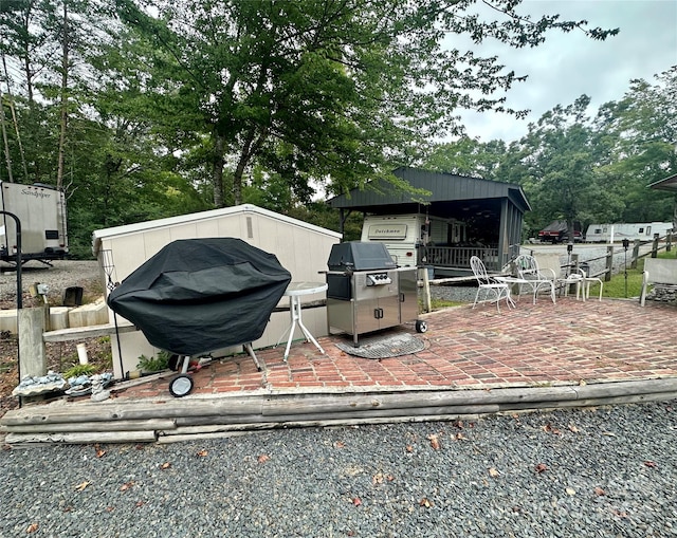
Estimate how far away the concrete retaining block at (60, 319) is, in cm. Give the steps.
Opposite edges: (59, 306), (59, 329)
Actual span ≈ 28.3 cm
Span in the image = 329 - 306 = 23 px
Focal length ≈ 300 px
Distance from the camera = focal length * actual span / span in the image = 300 * 28.3 / 23 = 369.1 cm
